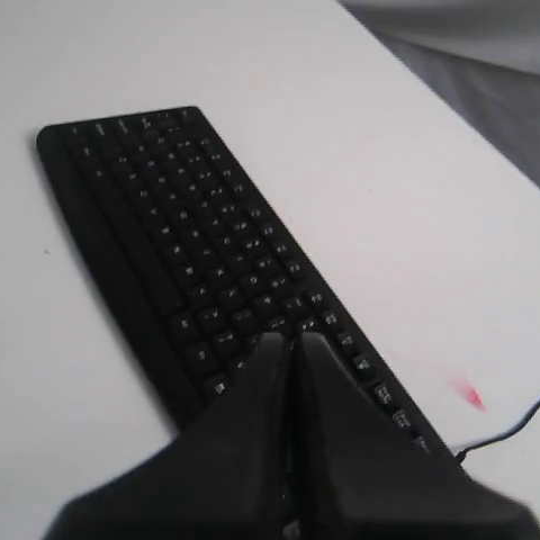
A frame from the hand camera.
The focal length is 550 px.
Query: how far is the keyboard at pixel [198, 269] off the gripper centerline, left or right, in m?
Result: left 0.058 m
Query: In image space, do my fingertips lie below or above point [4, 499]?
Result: above
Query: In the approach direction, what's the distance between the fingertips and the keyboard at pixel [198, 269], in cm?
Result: about 25.5 cm
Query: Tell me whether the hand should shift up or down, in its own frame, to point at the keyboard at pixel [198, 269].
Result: down
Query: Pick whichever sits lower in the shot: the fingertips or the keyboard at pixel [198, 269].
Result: the fingertips
